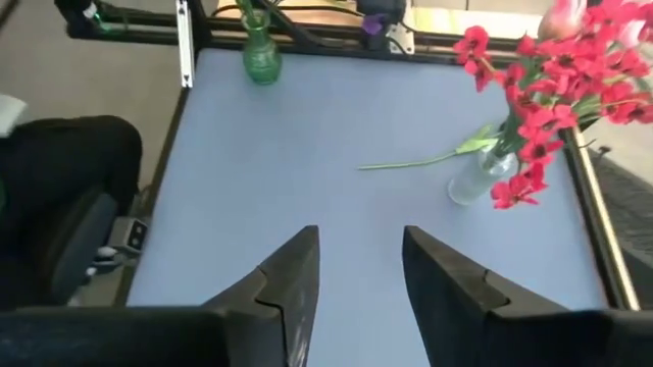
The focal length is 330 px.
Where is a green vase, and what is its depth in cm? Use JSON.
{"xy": [261, 56], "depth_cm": 59.4}
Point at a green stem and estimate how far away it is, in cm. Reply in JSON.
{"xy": [447, 156], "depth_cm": 60.0}
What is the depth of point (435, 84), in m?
0.671
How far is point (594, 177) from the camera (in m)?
0.579
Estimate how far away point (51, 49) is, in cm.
180.2
